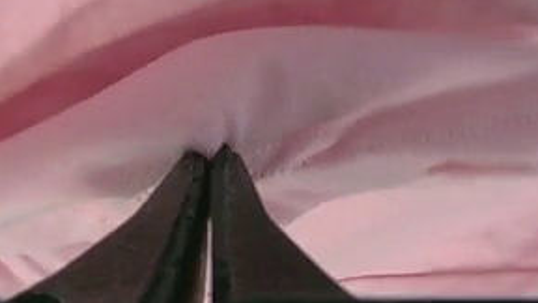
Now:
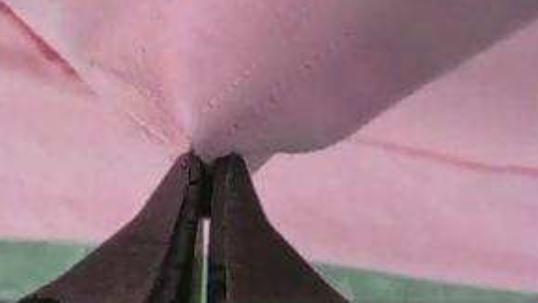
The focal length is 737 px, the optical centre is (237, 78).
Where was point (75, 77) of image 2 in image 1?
out of view
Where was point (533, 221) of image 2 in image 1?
out of view
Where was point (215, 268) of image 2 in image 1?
on the gripper
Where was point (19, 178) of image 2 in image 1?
out of view
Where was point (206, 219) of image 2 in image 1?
on the gripper
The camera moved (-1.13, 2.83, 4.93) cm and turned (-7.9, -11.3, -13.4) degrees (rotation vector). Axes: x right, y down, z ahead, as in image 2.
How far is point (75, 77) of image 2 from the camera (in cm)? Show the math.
Same point in image 1: out of view, so can't triangulate
Estimated depth ≈ 20.2 cm
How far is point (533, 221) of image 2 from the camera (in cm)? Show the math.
Same point in image 1: out of view, so can't triangulate
Estimated depth ≈ 21.3 cm
